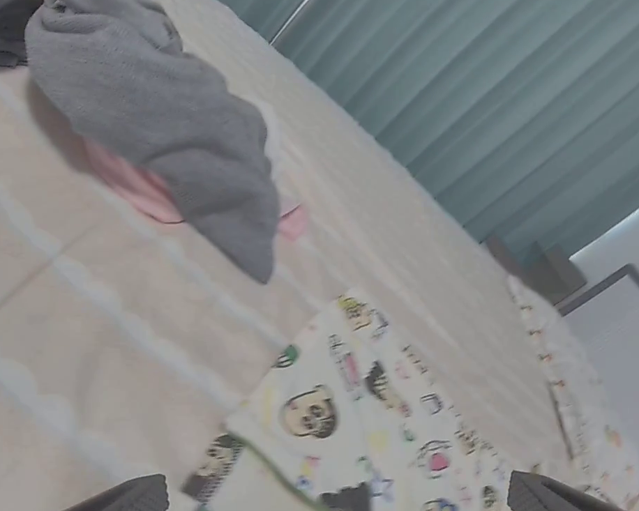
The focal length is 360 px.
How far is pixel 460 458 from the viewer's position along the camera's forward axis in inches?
13.15

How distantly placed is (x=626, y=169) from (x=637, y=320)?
2.411ft

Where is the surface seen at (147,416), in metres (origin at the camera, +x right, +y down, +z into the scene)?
(-0.098, 0.088, 0.179)

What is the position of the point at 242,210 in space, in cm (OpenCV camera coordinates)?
(-6.9, -4.0, 32.1)

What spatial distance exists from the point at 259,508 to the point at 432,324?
398 mm

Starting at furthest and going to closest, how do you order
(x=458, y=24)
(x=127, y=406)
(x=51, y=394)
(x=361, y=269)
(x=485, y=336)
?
1. (x=458, y=24)
2. (x=485, y=336)
3. (x=361, y=269)
4. (x=127, y=406)
5. (x=51, y=394)

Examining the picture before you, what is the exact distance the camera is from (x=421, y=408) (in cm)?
34.4

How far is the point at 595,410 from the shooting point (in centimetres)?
64.4

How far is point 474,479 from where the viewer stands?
0.324m

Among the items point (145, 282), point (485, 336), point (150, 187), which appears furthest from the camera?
point (485, 336)

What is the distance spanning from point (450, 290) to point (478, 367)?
7.36 inches

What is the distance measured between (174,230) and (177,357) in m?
0.119

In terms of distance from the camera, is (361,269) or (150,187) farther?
(361,269)

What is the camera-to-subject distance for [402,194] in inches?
36.43

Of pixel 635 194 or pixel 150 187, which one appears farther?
pixel 635 194

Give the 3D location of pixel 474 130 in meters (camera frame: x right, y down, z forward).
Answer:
(0.622, -0.525, 1.381)

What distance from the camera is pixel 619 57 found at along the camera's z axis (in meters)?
1.092

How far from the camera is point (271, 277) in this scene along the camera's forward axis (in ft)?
1.109

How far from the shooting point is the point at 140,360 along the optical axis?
0.656ft

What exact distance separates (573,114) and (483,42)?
48.0 centimetres

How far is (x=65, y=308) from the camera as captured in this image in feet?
0.616

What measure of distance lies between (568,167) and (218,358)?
1.691 m

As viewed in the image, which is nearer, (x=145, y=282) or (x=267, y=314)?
(x=145, y=282)
